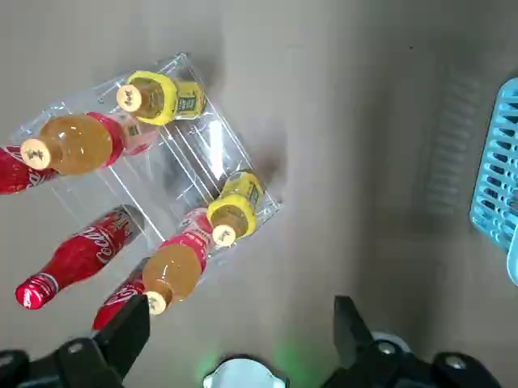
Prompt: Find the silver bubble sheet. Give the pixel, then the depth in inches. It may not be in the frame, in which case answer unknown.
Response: unknown

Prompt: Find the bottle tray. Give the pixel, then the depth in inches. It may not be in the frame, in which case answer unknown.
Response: x=206, y=145, 23 inches

